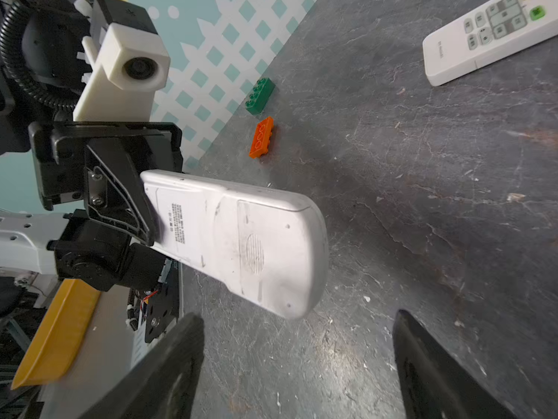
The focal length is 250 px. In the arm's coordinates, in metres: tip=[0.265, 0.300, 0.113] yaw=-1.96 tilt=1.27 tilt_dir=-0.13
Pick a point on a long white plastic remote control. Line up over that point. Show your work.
Long white plastic remote control: pixel (555, 1)
Going straight down, the gripper lands at: (400, 360)
Error right in the picture ≈ 0.170 m
Error up in the picture ≈ 0.174 m
Picture right, in the arm's axes = (cos(yaw), sin(yaw)) = (cos(-1.96), sin(-1.96)) = (-0.379, -0.925)
Picture up, in the arm's axes = (-sin(yaw), cos(yaw)) = (0.925, -0.379)
Move = error right · picture right + error up · picture up = 0.170 · (-0.379, -0.925) + 0.174 · (0.925, -0.379) = (0.097, -0.223) m
New position = tip + move = (0.265, 0.300) + (0.097, -0.223) = (0.362, 0.077) m
Distance to move = √(0.097² + (-0.223)²) = 0.243 m
Already lined up (within 0.02 m)? 0.243 ≥ 0.02, so no
